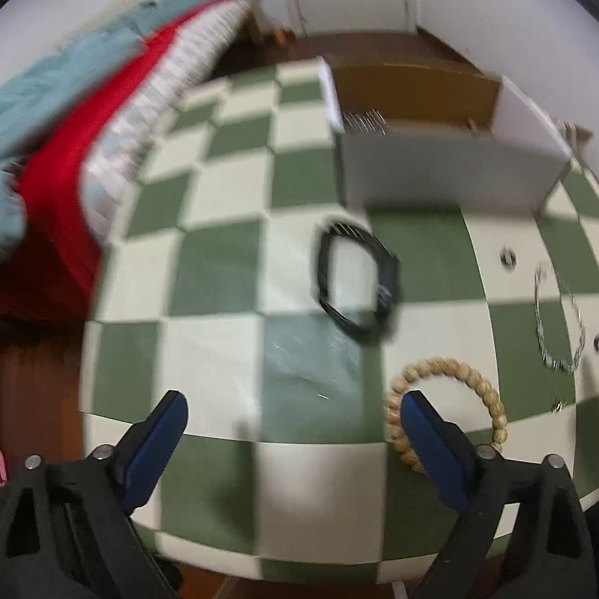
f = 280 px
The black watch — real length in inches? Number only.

2.8

